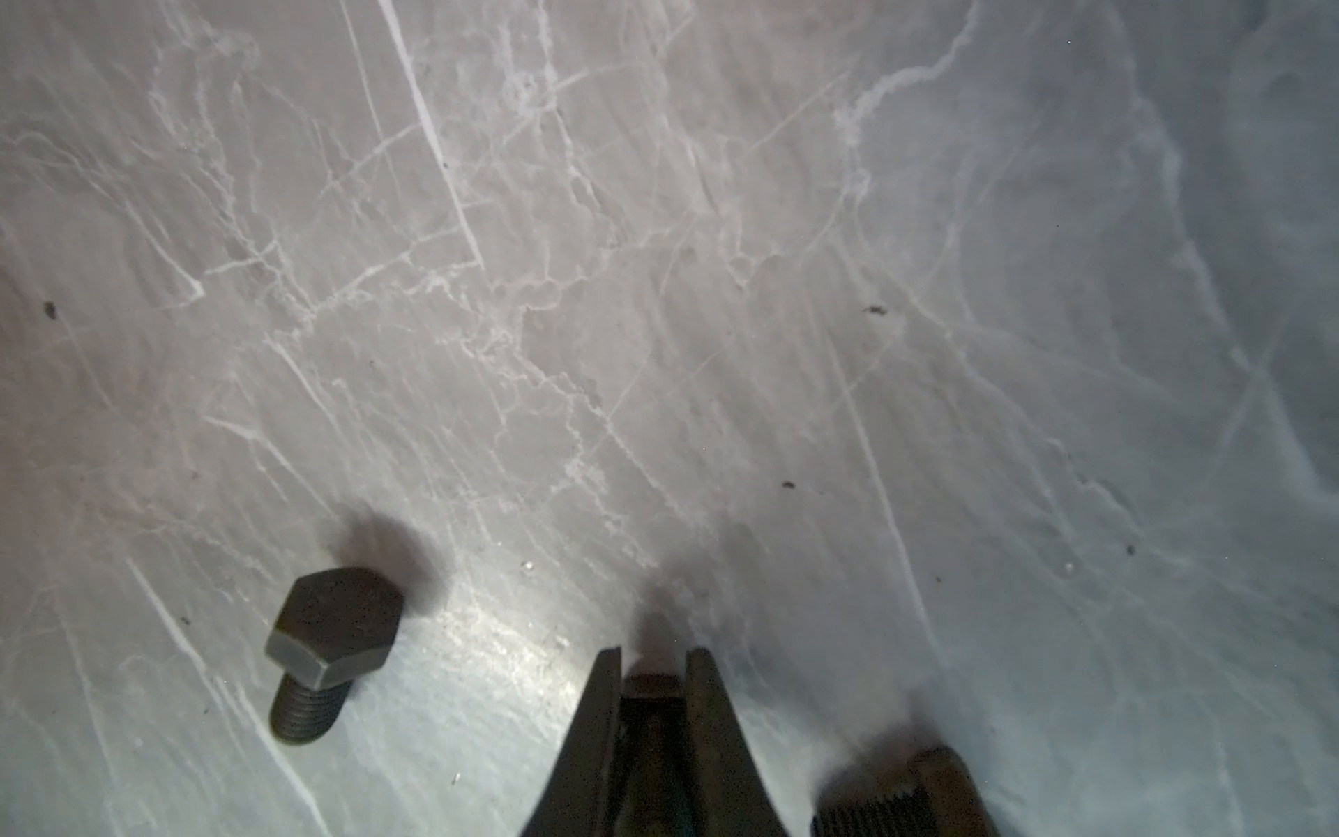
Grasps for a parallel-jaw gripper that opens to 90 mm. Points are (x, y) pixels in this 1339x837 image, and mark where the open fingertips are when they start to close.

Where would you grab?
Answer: [[301, 720], [430, 499]]

